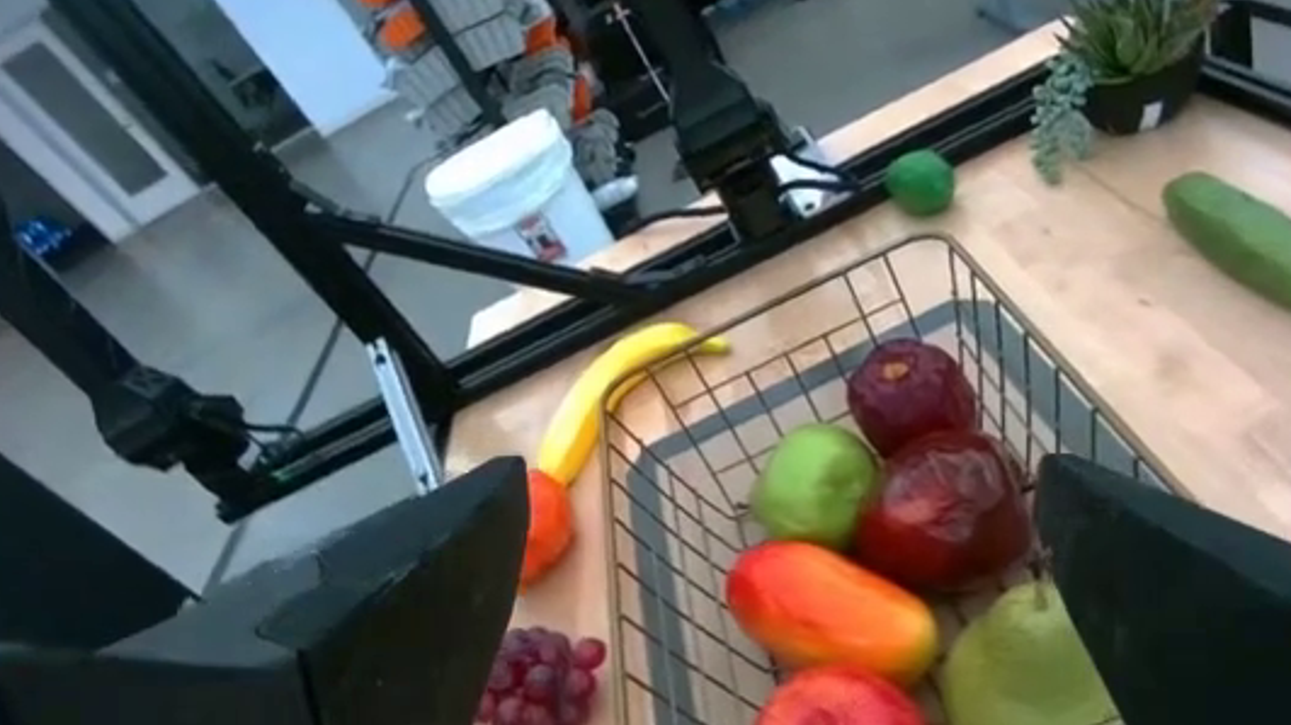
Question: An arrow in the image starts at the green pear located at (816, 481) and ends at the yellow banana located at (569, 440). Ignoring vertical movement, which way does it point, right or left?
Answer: left

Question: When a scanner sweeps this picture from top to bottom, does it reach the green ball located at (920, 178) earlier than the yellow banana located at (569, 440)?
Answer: yes

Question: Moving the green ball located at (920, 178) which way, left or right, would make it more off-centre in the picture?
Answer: right

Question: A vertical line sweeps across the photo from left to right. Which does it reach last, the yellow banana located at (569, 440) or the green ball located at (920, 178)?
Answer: the green ball

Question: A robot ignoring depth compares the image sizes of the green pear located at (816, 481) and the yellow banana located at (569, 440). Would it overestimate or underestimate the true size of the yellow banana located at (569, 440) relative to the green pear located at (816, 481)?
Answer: underestimate

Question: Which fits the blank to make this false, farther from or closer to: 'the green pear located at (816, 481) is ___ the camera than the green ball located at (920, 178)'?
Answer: farther from

